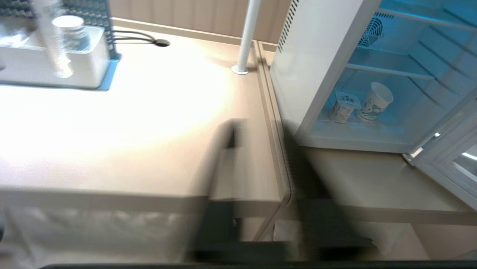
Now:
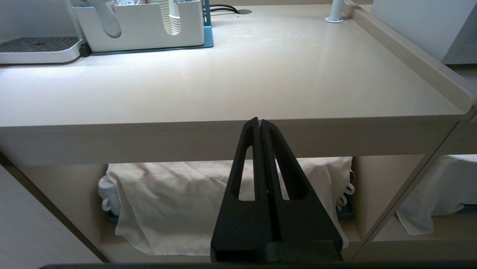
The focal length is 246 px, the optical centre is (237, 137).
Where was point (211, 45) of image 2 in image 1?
[107, 88]
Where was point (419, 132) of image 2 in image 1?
[251, 208]
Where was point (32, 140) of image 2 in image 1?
out of view
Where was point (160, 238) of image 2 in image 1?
[50, 254]
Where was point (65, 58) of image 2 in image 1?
out of view
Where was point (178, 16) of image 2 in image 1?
[70, 60]
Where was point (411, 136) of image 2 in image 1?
[246, 209]
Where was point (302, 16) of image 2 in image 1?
[214, 60]
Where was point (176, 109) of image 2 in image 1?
[35, 173]
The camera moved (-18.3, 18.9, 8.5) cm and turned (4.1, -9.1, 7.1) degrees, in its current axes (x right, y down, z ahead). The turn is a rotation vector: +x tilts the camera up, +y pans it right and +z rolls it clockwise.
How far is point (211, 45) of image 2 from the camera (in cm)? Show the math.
Same point in image 1: (107, 88)
Lens distortion: small
Corrected for the turn = (107, 88) rotated by (-4.1, 9.1, -7.1) degrees = (151, 122)
Disparity in y = 122 − 45 = 77 px
Pixels from centre = 122 − 137 = -15 px
Depth = (focal length × move down − pixels from centre × move ahead) ÷ disparity = (246 × 18.9 − (-15) × 8.5) ÷ 77 = (4649.4 − (-127.5)) ÷ 77 = 4776.9 ÷ 77 = 62.0 cm
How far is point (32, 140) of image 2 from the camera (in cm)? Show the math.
Same point in image 1: out of view, so can't triangulate
Depth by eye ≈ 41.3 cm
